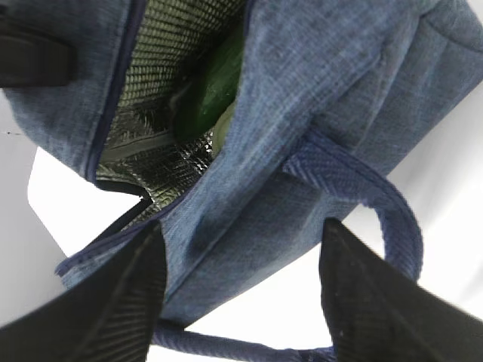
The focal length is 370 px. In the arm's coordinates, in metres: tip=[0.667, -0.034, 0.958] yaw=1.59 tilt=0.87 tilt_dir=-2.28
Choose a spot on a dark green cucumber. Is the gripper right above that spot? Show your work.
Dark green cucumber: pixel (215, 84)
Spot straight below the gripper: (405, 223)
Gap right in the image ≈ -0.088 m
Gap up in the image ≈ 0.095 m
Image right, in the arm's axes = (cos(yaw), sin(yaw)) = (cos(1.59), sin(1.59)) = (-0.019, 1.000)
Image up, in the arm's axes = (-sin(yaw), cos(yaw)) = (-1.000, -0.019)
Move = gap right · image right + gap up · image up = -0.088 · (-0.019, 1.000) + 0.095 · (-1.000, -0.019) = (-0.093, -0.090) m
New position = tip + move = (0.667, -0.034) + (-0.093, -0.090) = (0.574, -0.124) m
Length of the move = √((-0.093)² + (-0.090)²) = 0.129 m
Lined up (within 0.02 m)? 0.129 ≥ 0.02, so no
